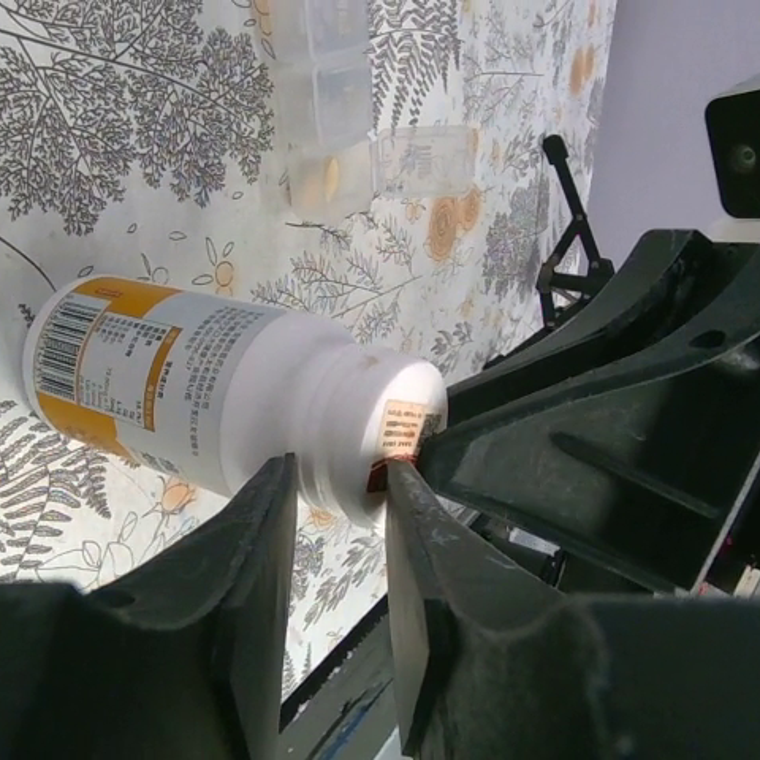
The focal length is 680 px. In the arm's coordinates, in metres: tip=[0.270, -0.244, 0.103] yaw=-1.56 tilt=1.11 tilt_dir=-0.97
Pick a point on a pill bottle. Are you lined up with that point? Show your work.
Pill bottle: pixel (192, 380)
Spot straight below the gripper: (336, 472)
Error right in the picture ≈ -0.009 m
Error up in the picture ≈ 0.018 m
Picture right, in the arm's axes = (cos(yaw), sin(yaw)) = (cos(-1.56), sin(-1.56)) = (0.011, -1.000)
Picture up, in the arm's axes = (-sin(yaw), cos(yaw)) = (1.000, 0.011)
Move = error right × picture right + error up × picture up = -0.009 × (0.011, -1.000) + 0.018 × (1.000, 0.011) = (0.018, 0.009) m
Target = tip + move = (0.270, -0.244) + (0.018, 0.009) = (0.288, -0.235) m
Distance to move = √(0.018² + 0.009²) = 0.02012 m
Lined up (within 0.02 m)? 0.02012 ≥ 0.02, so no
